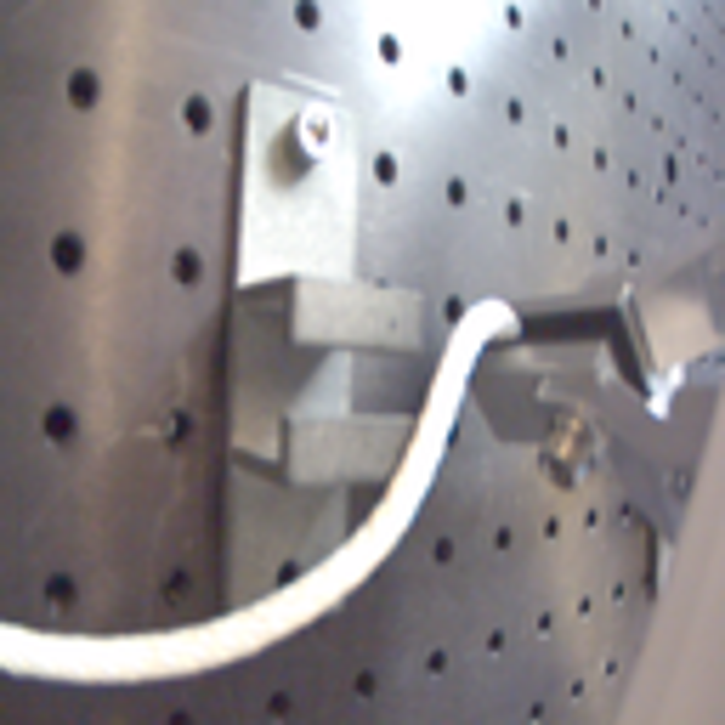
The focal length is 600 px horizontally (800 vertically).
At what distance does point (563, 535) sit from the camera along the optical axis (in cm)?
18.8

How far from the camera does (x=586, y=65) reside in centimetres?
19.5

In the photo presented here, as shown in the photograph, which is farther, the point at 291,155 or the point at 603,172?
the point at 603,172

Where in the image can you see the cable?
[382,529]

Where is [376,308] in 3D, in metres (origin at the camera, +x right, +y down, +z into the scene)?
(0.002, -0.008, 0.107)

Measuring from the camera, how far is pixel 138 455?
0.108 m

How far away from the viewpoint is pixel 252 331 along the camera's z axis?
0.118 meters

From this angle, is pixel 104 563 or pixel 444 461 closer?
pixel 104 563

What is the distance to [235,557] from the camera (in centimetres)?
11.6

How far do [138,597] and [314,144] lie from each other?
0.259 feet

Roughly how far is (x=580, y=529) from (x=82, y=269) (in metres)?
0.166

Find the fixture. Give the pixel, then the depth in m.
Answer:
(314,325), 0.099 m

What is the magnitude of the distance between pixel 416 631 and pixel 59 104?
125 mm

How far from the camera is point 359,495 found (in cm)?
13.9

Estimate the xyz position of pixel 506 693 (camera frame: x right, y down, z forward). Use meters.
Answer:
(0.044, 0.077, 0.173)

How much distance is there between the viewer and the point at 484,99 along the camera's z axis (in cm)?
16.2

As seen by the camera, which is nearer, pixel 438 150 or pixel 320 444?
pixel 320 444

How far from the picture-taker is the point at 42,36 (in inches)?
3.70

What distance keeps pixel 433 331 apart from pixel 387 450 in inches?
1.90
